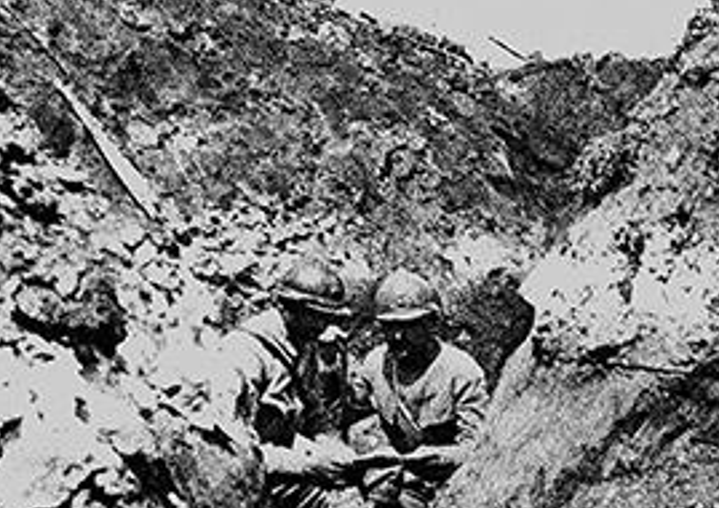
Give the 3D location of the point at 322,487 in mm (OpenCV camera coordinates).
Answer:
(-158, 982, 7467)

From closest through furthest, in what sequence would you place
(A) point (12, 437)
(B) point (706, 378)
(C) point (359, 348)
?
(A) point (12, 437)
(B) point (706, 378)
(C) point (359, 348)

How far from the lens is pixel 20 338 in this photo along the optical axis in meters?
4.56

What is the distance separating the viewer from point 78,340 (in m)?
4.69

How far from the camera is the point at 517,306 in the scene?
1158 centimetres

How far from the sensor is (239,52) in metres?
14.0

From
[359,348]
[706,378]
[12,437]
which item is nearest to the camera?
[12,437]

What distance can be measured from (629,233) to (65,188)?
328 centimetres

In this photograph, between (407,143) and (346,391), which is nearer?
(346,391)

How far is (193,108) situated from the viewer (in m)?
13.5

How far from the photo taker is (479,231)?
12851 millimetres

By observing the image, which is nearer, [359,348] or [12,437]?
[12,437]

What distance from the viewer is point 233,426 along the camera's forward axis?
518 centimetres

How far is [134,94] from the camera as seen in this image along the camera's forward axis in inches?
530

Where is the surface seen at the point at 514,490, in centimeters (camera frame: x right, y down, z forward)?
(63, 97, 722)

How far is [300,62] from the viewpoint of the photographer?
46.3 ft

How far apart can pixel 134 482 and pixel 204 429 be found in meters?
0.49

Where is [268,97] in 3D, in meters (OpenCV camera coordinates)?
(-0.68, -1.18, 13.65)

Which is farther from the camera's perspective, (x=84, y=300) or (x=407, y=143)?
(x=407, y=143)

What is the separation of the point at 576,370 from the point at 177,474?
3.20m

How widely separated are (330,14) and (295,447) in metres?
7.90

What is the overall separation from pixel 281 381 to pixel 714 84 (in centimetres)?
250

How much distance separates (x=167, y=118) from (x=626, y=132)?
5.52 m
